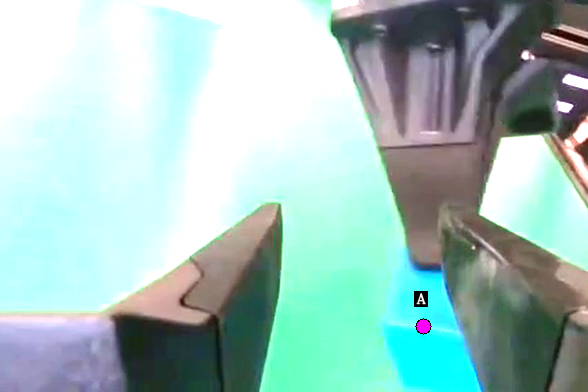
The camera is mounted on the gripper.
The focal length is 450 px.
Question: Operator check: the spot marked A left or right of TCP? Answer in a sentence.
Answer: To grasp the spot marked A, the jaws have to slide right.

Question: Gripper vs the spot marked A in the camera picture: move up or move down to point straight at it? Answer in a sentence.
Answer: To point right at the spot marked A, the image-frame shift for the gripper is down.

